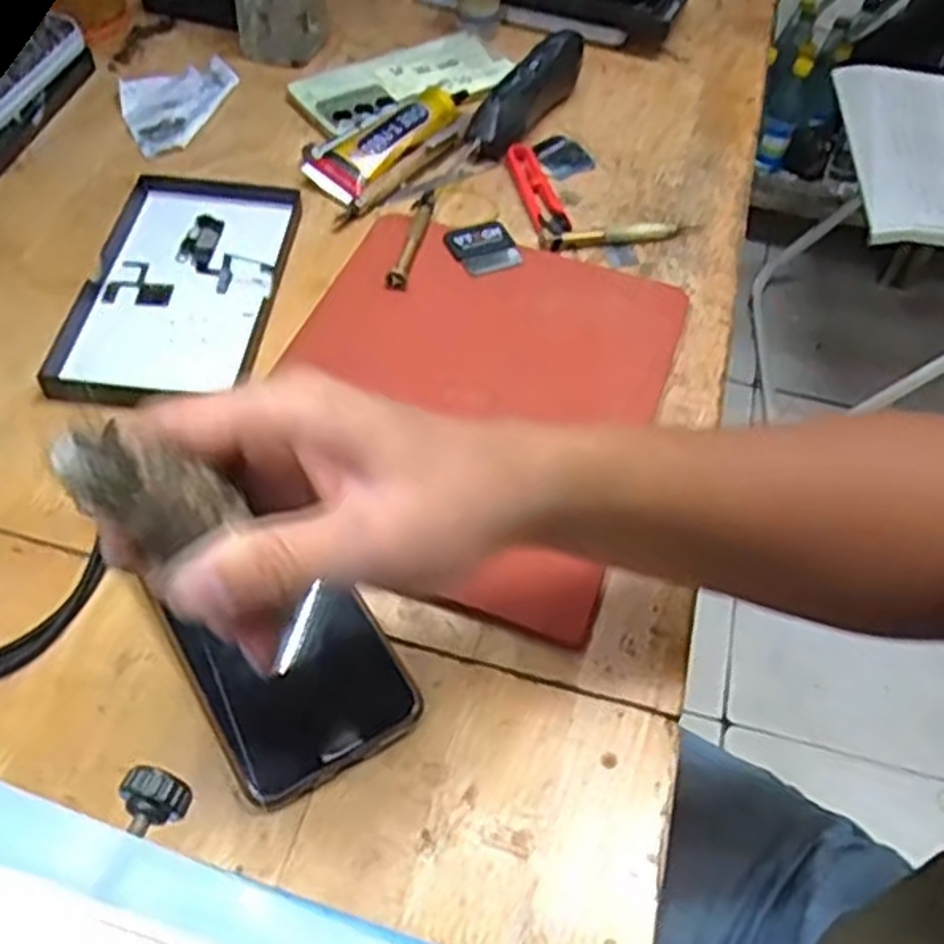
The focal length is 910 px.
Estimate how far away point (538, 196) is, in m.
0.600
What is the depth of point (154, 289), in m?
0.528
